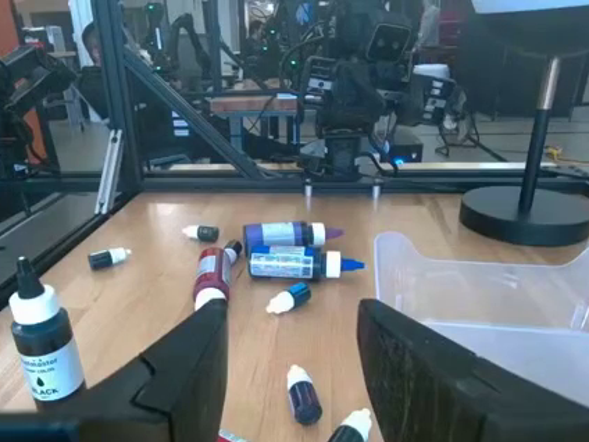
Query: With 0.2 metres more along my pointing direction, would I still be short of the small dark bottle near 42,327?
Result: No.
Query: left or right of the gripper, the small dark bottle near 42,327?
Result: left
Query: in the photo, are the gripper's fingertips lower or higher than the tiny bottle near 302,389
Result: Higher.
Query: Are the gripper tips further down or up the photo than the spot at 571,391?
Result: Up.
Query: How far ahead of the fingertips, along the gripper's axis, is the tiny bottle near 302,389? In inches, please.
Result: 6.3
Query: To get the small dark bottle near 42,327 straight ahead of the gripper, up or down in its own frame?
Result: down
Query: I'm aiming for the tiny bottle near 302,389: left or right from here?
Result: right
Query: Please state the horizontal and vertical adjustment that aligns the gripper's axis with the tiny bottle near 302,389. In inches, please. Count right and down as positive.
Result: (0.8, 5.6)
